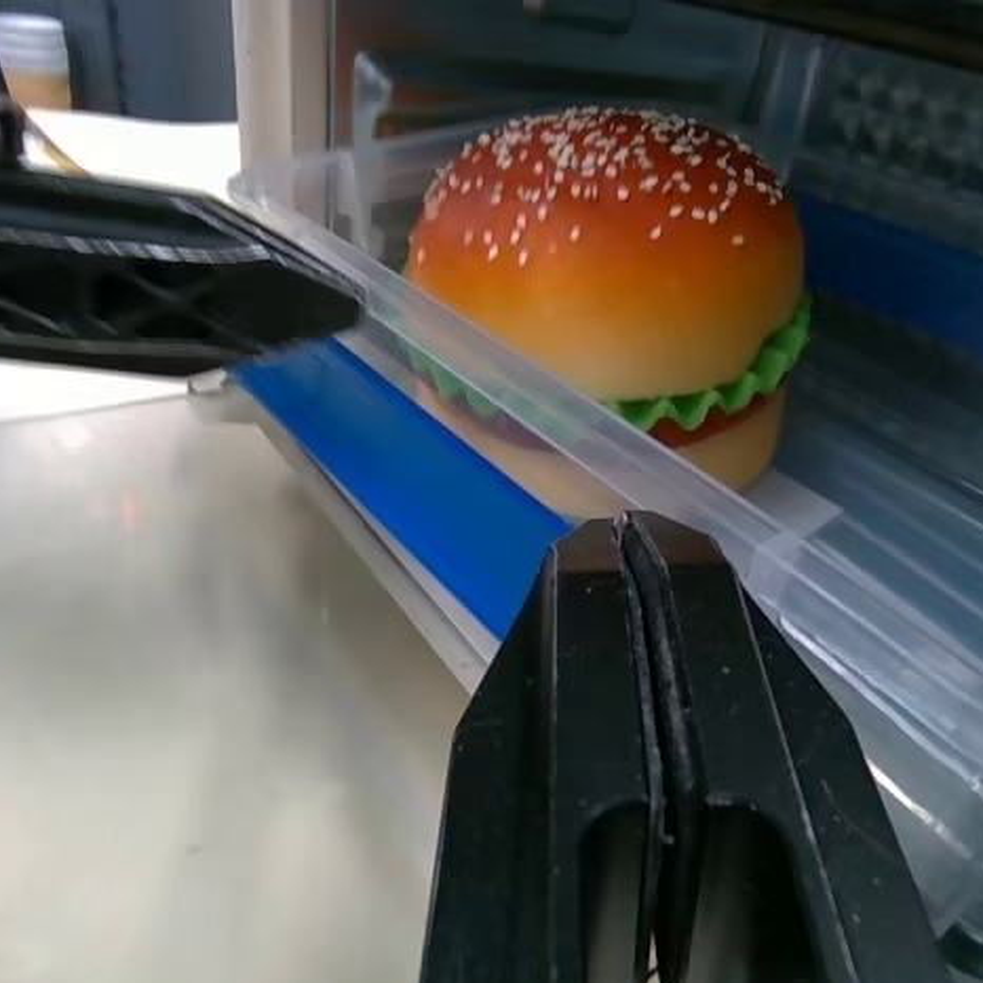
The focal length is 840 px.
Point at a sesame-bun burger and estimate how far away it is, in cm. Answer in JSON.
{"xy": [621, 243], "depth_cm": 16.3}
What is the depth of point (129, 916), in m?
0.16
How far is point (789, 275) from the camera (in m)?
0.18
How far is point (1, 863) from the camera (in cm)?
16.2
